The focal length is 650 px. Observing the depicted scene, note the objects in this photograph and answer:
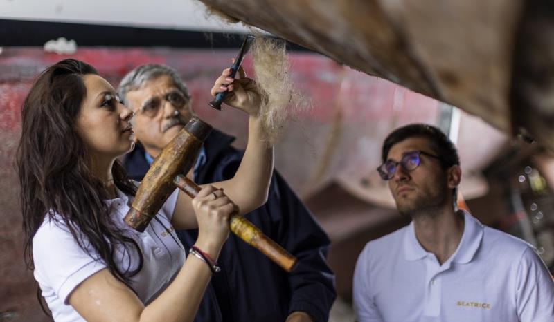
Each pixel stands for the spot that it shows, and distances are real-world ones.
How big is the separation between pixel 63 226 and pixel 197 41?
2093 millimetres

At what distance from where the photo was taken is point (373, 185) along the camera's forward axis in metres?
4.74

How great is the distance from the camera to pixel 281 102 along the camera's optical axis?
1.77m

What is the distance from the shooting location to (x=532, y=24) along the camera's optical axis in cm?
61

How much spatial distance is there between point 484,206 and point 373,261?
2760 millimetres

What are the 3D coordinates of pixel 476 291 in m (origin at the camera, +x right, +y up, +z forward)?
(0.66, -0.43, 2.15)

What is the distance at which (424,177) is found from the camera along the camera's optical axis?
7.79 feet

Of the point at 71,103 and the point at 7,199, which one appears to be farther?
the point at 7,199

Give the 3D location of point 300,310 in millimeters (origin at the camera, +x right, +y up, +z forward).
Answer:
(82, -515, 2240)

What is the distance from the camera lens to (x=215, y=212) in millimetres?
1443

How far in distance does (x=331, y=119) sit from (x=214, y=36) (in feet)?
4.14

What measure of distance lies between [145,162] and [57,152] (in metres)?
0.91

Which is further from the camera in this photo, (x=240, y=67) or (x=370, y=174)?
(x=370, y=174)

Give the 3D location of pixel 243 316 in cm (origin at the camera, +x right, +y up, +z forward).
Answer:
(-12, -54, 225)

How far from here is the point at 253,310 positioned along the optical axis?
226 cm

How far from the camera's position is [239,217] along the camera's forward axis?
1.47m

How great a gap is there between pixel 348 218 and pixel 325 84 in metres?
0.96

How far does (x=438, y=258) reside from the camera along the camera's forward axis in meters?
2.29

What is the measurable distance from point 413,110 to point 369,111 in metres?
0.45

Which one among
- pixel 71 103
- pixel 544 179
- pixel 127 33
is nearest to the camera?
pixel 71 103

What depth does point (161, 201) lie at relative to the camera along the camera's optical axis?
63.2 inches

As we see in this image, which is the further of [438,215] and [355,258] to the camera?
[355,258]

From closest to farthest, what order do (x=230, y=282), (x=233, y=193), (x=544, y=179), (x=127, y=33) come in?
(x=233, y=193), (x=230, y=282), (x=127, y=33), (x=544, y=179)
